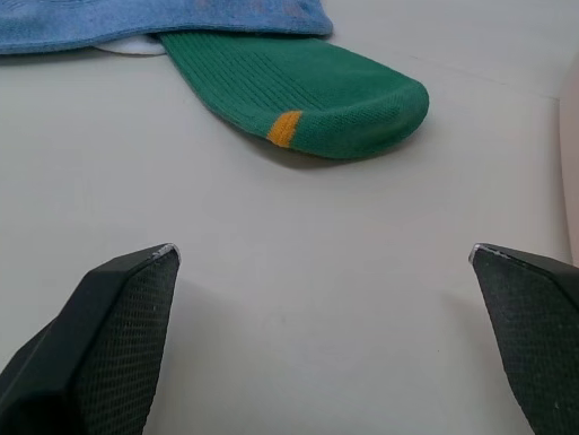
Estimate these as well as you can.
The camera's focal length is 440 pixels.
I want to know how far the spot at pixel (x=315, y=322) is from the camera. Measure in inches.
About 4.6 inches.
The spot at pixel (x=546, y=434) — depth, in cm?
About 7.5 centimetres.
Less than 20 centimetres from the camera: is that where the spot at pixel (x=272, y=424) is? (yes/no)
Yes.
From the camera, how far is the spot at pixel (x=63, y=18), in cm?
About 21.0 centimetres.
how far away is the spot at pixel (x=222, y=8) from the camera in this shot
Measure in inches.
About 9.0 inches.
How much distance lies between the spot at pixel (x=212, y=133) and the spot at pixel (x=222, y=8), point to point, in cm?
About 9.6 centimetres.
